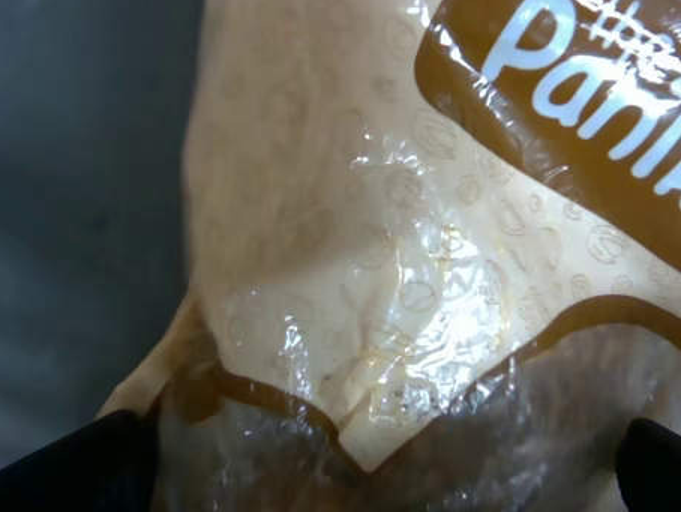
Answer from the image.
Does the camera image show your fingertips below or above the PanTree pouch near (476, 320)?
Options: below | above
below

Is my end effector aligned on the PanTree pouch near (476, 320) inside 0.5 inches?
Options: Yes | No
No

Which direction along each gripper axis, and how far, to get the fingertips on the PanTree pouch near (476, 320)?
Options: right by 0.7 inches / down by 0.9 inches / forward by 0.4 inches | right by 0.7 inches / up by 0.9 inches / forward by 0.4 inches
right by 0.7 inches / up by 0.9 inches / forward by 0.4 inches

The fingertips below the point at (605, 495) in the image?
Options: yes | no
no

